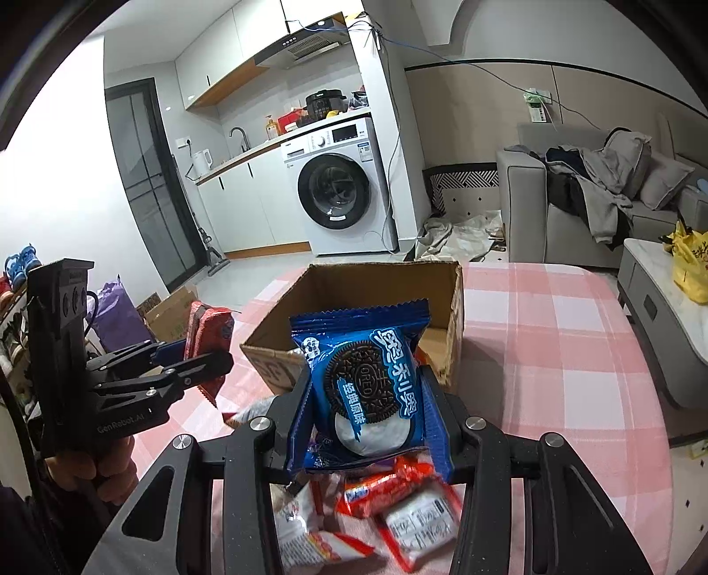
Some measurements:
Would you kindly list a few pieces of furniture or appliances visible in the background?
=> Washing machine, sofa, range hood, cabinets
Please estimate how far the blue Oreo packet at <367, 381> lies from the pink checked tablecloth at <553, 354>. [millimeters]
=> The 3D distance between the blue Oreo packet at <367, 381> and the pink checked tablecloth at <553, 354> comes to 350 mm.
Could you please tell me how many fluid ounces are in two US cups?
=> Two US cups equal 16 US fluid ounces.
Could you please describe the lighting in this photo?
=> The room is brightly lit, with the white wall on the left looking overexposed.
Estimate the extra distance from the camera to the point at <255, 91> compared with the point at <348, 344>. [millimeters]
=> The additional distance from the camera to the point at <255, 91>, beyond the point at <348, 344>, is 2149 mm.
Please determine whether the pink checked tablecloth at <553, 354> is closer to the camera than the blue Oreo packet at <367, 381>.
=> no
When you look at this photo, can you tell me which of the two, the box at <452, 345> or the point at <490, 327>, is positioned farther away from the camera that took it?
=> Seen from the camera, of the box at <452, 345> and the point at <490, 327> the further one is the point at <490, 327>.
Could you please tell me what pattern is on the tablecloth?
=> Pink and white checks
